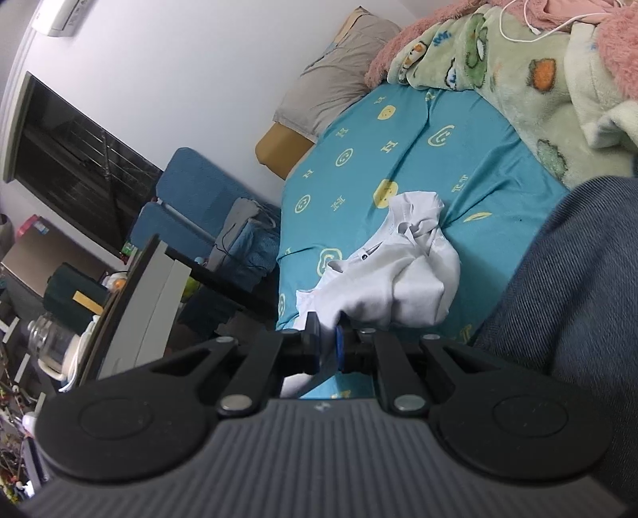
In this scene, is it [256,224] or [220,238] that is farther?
[220,238]

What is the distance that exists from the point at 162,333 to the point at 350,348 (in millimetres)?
861

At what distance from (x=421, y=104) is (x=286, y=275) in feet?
1.965

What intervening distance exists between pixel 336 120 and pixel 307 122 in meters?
0.149

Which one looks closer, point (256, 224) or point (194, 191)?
point (256, 224)

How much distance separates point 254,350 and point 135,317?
83.7 centimetres

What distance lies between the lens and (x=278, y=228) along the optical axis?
4.697ft

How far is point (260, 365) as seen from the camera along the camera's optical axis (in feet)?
0.243

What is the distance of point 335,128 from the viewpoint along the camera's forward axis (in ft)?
3.595

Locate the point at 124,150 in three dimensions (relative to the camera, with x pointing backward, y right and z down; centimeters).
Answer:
(-142.5, -120.5, -58.3)

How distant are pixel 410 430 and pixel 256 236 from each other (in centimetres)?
129.8

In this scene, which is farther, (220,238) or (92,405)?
(220,238)

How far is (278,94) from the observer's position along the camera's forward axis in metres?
1.307

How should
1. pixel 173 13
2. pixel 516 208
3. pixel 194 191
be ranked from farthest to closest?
pixel 194 191
pixel 173 13
pixel 516 208

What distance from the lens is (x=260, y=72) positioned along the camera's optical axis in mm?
1234

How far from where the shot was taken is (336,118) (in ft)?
3.658

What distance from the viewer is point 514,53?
30.9cm

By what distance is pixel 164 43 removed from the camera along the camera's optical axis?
1.066 m

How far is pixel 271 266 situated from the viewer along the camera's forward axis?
1.378m

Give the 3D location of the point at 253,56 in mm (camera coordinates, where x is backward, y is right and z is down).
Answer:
(-1183, -342, -918)

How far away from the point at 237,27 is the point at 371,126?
2.936 feet

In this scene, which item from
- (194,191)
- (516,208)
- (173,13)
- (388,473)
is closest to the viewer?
(388,473)

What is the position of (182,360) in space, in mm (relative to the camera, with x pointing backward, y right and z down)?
(-75, -41, 33)
